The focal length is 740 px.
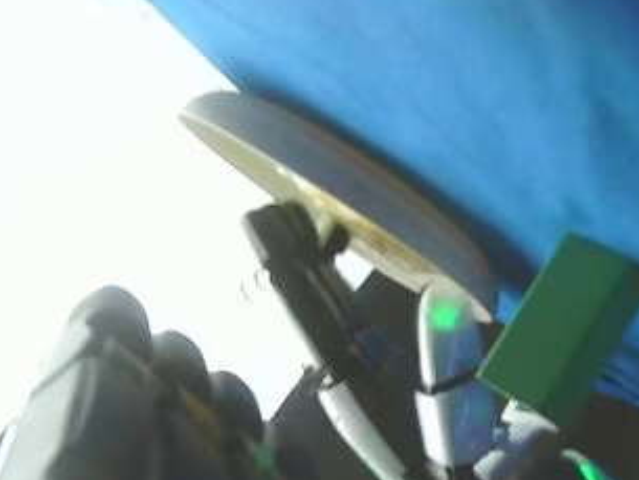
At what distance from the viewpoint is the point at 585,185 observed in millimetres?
211

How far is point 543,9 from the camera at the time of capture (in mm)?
146

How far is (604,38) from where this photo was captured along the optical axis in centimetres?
14.0

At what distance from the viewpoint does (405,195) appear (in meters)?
0.349

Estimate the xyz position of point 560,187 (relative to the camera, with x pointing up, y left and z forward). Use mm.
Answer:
(17, -75, 228)

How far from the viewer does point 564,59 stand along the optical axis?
6.20 inches

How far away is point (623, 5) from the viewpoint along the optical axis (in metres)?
0.127

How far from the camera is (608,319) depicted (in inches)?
9.68

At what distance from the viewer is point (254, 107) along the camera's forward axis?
14.53 inches

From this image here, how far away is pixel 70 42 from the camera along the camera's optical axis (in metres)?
0.477
